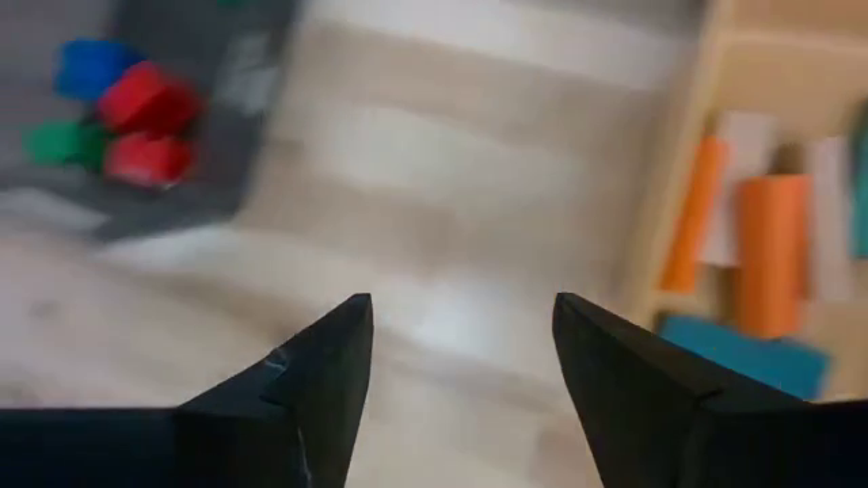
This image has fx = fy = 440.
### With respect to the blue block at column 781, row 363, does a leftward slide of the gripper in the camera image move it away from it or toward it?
away from it

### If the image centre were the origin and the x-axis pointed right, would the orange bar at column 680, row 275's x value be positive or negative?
positive

